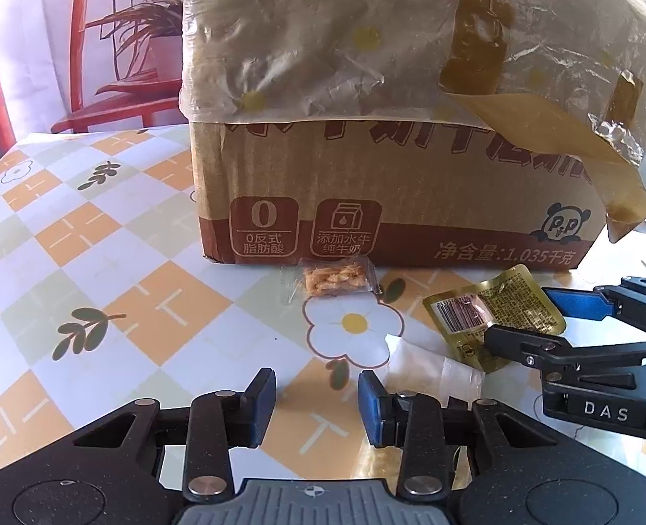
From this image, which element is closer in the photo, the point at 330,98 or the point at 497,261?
the point at 330,98

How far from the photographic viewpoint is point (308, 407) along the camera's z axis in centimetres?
16.1

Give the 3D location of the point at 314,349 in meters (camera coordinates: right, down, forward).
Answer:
(-0.004, 0.045, 0.184)

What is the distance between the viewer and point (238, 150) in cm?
16.0

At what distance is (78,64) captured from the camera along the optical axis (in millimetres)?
400

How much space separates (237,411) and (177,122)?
2.014ft

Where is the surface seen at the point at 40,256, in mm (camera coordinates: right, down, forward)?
(-198, -8, 202)

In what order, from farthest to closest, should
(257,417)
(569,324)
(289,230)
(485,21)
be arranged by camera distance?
1. (569,324)
2. (289,230)
3. (485,21)
4. (257,417)

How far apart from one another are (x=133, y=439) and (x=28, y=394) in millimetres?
131

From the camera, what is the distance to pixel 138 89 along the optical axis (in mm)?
502

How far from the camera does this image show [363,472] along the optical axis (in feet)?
0.46

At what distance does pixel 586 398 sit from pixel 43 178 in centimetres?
43.6

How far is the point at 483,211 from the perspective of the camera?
0.20m

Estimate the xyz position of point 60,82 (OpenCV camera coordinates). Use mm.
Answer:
(-389, -283, 396)

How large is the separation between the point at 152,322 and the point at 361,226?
4.97 inches

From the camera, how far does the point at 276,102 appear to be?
142 millimetres

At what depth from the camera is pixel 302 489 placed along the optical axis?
0.191 feet

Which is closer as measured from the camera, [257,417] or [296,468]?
[257,417]

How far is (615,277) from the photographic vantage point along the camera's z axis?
268 millimetres

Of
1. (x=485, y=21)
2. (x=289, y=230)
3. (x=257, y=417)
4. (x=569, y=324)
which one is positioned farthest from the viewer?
(x=569, y=324)

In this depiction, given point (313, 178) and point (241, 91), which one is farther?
point (313, 178)

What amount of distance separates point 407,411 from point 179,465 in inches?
3.91

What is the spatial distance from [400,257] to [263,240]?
84mm
